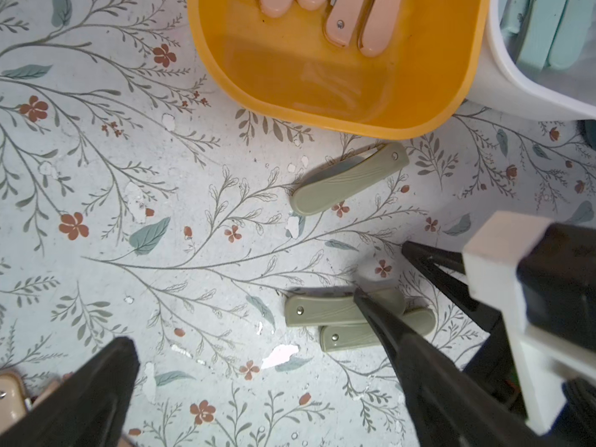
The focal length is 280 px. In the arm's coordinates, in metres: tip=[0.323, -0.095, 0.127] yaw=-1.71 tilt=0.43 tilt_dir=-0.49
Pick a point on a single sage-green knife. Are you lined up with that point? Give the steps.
Single sage-green knife: at (350, 179)
Going straight down, the gripper lands at: (249, 250)
Offset right in the image: about 0.077 m
Offset up in the image: about 0.051 m
Image right, in the arm's axes = (cos(yaw), sin(yaw)) = (cos(-1.71), sin(-1.71)) = (-0.139, -0.990)
Image up, in the arm's axes = (-sin(yaw), cos(yaw)) = (0.990, -0.139)
Move = offset right * image right + offset up * image up = 0.077 * (-0.139, -0.990) + 0.051 * (0.990, -0.139) = (0.040, -0.083) m
Goal = tip + move = (0.323, -0.095) + (0.040, -0.083) = (0.363, -0.178) m
Length of the move = sqrt(0.040^2 + (-0.083)^2) = 0.092 m
Lined up (within 0.02 m)? 0.092 >= 0.02, so no
